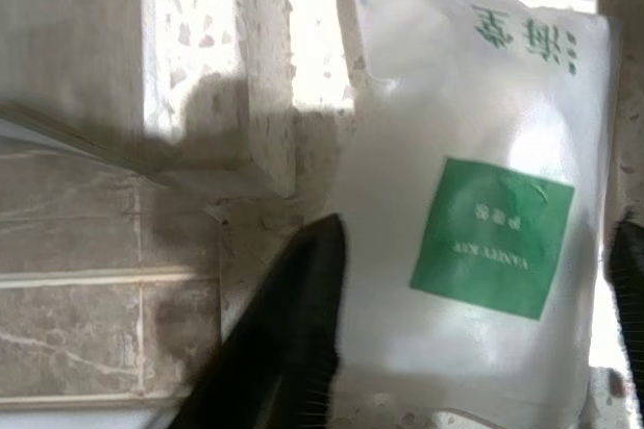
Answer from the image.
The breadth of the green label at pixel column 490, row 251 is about 0.03m.
